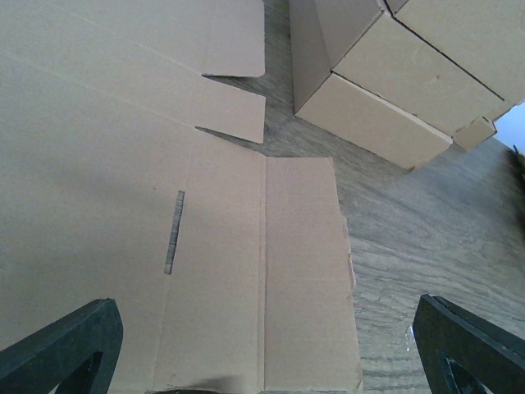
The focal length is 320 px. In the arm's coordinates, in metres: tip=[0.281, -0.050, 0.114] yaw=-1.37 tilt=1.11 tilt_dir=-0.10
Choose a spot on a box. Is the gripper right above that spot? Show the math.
Box: pixel (478, 33)
Going straight down, the gripper lands at: (170, 359)
Error right in the image: about 0.169 m
Error up in the image: about 0.229 m
Image right, in the arm's axes = (cos(yaw), sin(yaw)) = (cos(-1.37), sin(-1.37)) = (0.199, -0.980)
Image up, in the arm's axes = (-sin(yaw), cos(yaw)) = (0.980, 0.199)
Move = error right * image right + error up * image up = 0.169 * (0.199, -0.980) + 0.229 * (0.980, 0.199) = (0.258, -0.120) m
Target = tip + move = (0.281, -0.050) + (0.258, -0.120) = (0.539, -0.170) m
Length of the move = sqrt(0.258^2 + (-0.120)^2) = 0.285 m
Lined up (within 0.02 m)? 0.285 >= 0.02, so no
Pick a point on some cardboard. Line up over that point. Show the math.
Cardboard: pixel (343, 108)
Going straight down, the gripper lands at: (170, 359)
Error right in the image: about 0.129 m
Error up in the image: about 0.235 m
Image right, in the arm's axes = (cos(yaw), sin(yaw)) = (cos(-1.37), sin(-1.37)) = (0.199, -0.980)
Image up, in the arm's axes = (-sin(yaw), cos(yaw)) = (0.980, 0.199)
Move = error right * image right + error up * image up = 0.129 * (0.199, -0.980) + 0.235 * (0.980, 0.199) = (0.256, -0.080) m
Target = tip + move = (0.281, -0.050) + (0.256, -0.080) = (0.537, -0.130) m
Length of the move = sqrt(0.256^2 + (-0.080)^2) = 0.268 m
Already lined up (within 0.02 m)? 0.268 >= 0.02, so no
